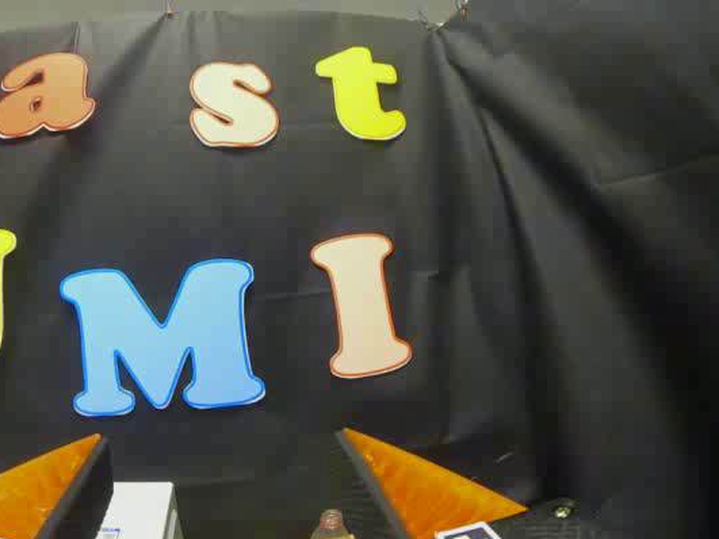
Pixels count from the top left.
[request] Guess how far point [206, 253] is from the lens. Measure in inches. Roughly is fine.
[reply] 30 in
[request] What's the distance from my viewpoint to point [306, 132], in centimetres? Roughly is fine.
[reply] 88 cm
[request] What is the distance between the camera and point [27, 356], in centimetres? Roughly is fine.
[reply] 59 cm
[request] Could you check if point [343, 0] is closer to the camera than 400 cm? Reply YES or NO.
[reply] YES
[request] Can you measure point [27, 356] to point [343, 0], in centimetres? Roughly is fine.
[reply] 238 cm
